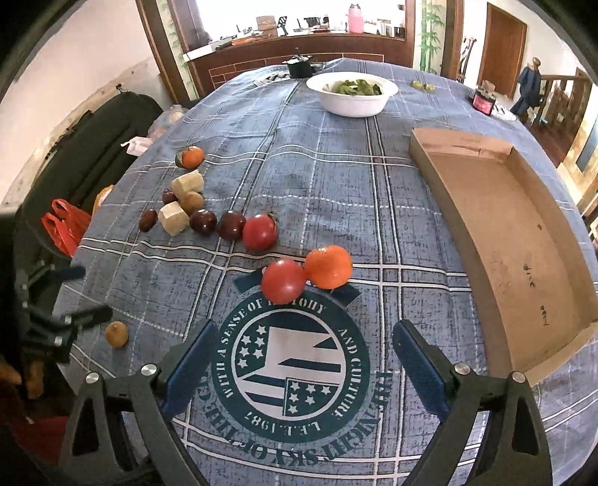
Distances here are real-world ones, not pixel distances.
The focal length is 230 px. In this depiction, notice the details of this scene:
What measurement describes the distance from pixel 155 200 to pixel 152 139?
891 mm

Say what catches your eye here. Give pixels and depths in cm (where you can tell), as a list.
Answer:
- tomato (260, 232): 19.0 cm
- shallow cardboard tray (504, 232)
- orange (329, 267): 16.2 cm

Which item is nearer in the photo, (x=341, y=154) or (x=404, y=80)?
(x=341, y=154)

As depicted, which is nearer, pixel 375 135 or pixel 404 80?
pixel 375 135

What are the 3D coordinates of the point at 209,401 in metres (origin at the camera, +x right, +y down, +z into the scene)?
(-0.072, 0.109, 0.138)

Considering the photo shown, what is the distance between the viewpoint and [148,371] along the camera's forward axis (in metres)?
0.062

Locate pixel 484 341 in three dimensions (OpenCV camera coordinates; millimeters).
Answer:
(149, 70, 137)

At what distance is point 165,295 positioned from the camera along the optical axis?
19.0cm

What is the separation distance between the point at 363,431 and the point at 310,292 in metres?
0.117

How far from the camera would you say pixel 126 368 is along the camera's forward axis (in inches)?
6.07

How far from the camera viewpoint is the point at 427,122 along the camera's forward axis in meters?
0.311

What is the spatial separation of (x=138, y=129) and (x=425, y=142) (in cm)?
136.3

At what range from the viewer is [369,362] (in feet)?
0.494

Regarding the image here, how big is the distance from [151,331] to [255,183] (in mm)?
194

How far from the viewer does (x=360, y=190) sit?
235mm

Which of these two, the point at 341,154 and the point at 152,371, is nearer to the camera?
the point at 152,371

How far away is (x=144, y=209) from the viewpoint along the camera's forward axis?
0.862 ft

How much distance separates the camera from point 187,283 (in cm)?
19.6
